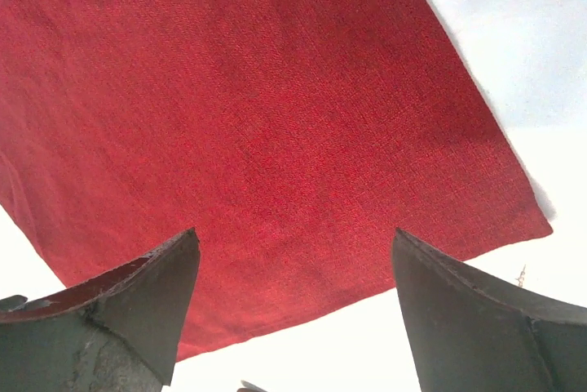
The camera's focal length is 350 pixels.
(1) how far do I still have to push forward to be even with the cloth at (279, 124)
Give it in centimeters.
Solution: 8.4
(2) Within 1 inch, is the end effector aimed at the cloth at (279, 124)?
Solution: yes
